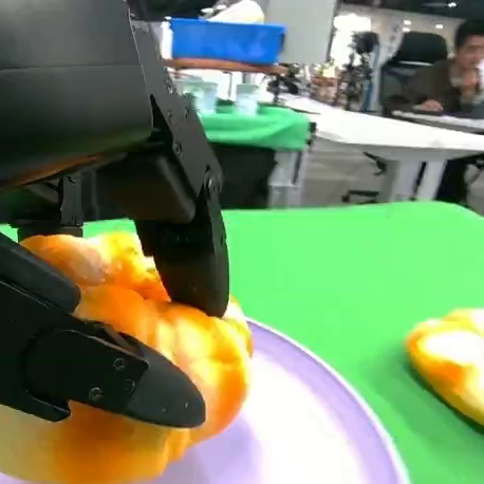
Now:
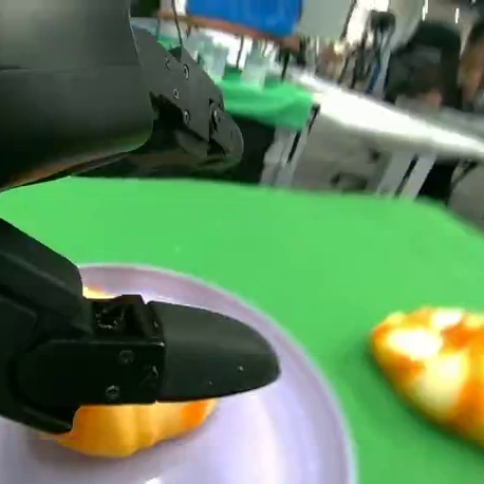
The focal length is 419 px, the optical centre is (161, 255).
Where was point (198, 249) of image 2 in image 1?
hidden
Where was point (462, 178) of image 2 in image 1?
[476, 177]
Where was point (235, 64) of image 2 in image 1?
[226, 98]
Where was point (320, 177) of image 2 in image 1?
[329, 196]
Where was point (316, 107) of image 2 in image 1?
[312, 124]
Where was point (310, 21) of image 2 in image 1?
[294, 50]
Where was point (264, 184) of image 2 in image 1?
[273, 208]
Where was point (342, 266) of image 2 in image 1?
[364, 276]
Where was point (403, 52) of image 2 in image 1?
[392, 66]
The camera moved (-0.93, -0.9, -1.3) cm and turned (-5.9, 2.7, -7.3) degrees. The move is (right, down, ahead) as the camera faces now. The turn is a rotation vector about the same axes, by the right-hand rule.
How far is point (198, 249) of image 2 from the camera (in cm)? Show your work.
Same point in image 1: hidden, so can't triangulate
Estimated depth ≈ 37.2 cm
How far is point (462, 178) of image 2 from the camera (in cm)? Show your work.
Same point in image 1: (476, 177)
Lens distortion: too large to triangulate
Estimated depth ≈ 295.3 cm
